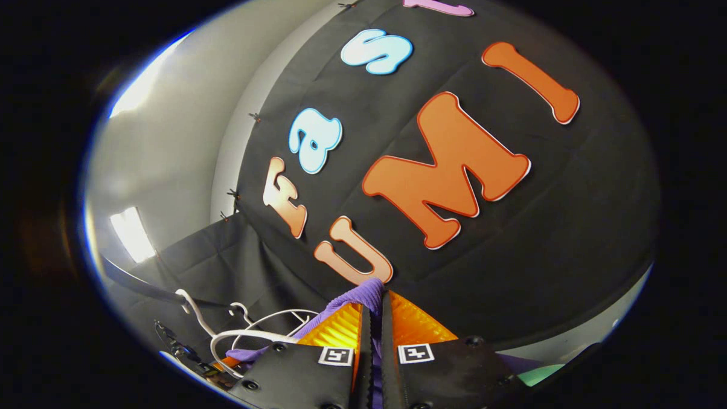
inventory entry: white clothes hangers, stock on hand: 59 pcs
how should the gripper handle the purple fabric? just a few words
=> pinch it gently, avoid snagging
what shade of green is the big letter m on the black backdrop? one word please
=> orange
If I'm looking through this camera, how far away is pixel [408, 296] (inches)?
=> It's about 25.1 inches away.
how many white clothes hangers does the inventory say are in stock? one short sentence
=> the inventory lists 59 pcs in stock.
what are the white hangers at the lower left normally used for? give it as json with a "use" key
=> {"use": "hanging up clothes"}
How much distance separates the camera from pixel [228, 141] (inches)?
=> 44.8 inches or so.
